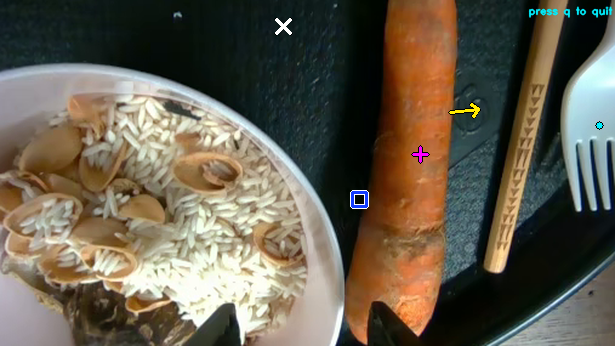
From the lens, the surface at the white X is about 5.0 inches away.
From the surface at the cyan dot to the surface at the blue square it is 3.4 inches.
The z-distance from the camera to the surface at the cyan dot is 5.3 inches.
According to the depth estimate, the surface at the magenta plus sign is 4.6 inches from the camera.
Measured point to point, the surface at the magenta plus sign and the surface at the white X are 2.3 inches apart.
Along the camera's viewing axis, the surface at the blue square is 5.7 inches out.
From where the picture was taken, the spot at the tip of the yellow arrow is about 5.4 inches away.
